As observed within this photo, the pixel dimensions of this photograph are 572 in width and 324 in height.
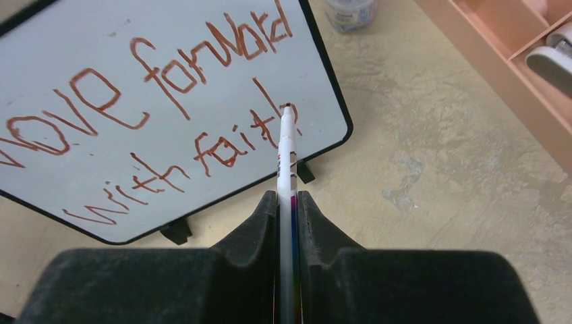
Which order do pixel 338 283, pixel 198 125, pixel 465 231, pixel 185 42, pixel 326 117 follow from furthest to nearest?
pixel 465 231, pixel 326 117, pixel 198 125, pixel 185 42, pixel 338 283

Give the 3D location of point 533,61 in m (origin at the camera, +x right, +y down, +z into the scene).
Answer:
(0.214, -0.093, 0.255)

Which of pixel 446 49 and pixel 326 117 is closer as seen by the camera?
pixel 326 117

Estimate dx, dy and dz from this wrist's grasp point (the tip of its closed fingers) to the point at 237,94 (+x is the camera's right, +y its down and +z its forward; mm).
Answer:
(-41, -72, 79)

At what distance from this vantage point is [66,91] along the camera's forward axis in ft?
0.657

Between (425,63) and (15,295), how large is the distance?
579 millimetres

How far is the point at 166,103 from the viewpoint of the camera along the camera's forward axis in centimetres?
22.2

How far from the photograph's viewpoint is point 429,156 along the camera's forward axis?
302mm

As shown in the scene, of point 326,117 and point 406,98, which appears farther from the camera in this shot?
point 406,98

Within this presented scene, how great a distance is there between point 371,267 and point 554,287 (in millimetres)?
351

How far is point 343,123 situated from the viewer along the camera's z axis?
273 millimetres

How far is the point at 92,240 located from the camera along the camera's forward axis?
1.198 feet

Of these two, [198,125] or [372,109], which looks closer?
[198,125]

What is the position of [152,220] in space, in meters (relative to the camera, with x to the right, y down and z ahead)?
(-0.150, 0.057, 0.313)

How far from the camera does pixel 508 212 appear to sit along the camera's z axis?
28.4 cm

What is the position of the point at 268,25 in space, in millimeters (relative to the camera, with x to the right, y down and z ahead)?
(-16, -95, 198)

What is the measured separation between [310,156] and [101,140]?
0.182 meters

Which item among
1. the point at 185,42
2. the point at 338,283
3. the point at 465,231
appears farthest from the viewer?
the point at 465,231

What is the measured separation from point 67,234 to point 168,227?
16.9 centimetres

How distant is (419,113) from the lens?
30.8 centimetres

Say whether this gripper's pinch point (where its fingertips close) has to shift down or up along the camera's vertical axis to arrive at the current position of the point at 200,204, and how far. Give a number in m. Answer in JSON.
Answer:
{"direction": "down", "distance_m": 0.025}

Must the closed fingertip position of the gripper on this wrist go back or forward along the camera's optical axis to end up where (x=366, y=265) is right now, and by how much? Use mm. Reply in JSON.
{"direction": "back", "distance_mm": 117}

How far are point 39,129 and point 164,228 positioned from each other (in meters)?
0.146

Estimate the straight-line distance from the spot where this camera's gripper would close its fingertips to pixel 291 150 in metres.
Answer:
0.026

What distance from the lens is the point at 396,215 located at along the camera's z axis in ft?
0.994

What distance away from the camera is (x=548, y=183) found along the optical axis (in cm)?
27.9

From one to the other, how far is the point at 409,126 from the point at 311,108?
4.73 inches
